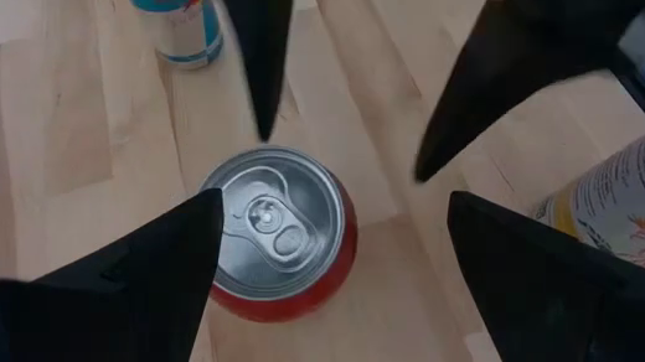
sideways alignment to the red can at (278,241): Left: 21 mm.
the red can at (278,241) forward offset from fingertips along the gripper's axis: 22 mm.
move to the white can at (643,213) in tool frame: Right: 132 mm, down: 32 mm, forward: 53 mm.
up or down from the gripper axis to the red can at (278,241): Down.
